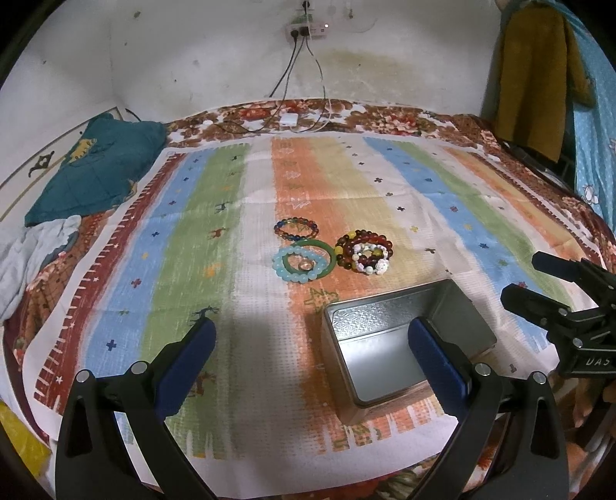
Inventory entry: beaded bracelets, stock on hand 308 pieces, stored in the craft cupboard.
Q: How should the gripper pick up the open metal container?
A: Grip it by one side wall
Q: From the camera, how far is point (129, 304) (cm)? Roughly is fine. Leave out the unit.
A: 25
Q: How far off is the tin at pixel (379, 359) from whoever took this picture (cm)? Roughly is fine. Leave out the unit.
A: 22
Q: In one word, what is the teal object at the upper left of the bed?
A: Pillow
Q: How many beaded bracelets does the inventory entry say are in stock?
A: 308 pieces
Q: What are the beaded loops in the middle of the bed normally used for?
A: Wearing on the wrist
